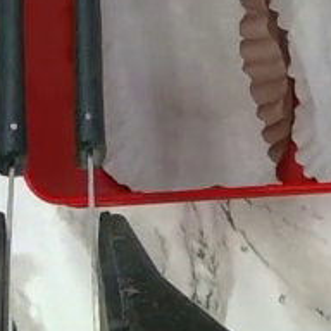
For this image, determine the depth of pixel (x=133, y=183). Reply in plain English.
Approximately 0.246 m.

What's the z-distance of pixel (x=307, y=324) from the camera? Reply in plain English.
I'd say 0.238 m.

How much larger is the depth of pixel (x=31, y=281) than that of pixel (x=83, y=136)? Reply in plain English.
I'd say 0.138 m.

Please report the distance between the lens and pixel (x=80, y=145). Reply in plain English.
Approximately 0.141 m.

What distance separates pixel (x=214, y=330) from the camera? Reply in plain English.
The depth is 0.089 m.

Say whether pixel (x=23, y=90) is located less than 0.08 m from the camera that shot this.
No

